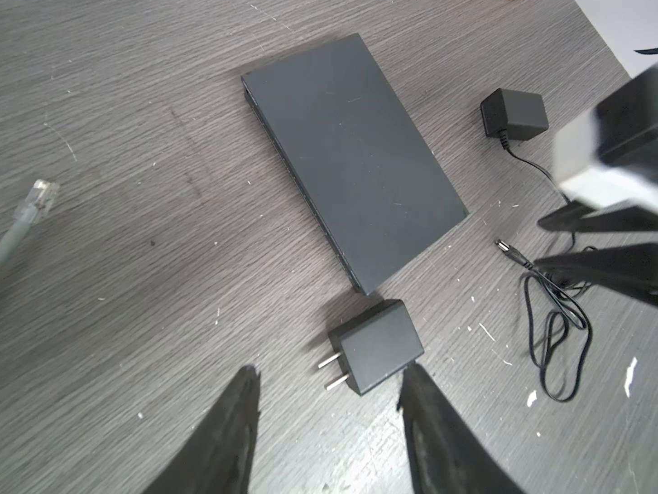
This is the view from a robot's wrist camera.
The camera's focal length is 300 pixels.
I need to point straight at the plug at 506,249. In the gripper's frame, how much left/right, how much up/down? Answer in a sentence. It's 15.4 cm to the right and 5.7 cm down in the gripper's frame.
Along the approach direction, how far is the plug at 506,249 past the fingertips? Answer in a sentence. The fingertips would draw level with the plug at 506,249 after a forward move of 15.5 cm.
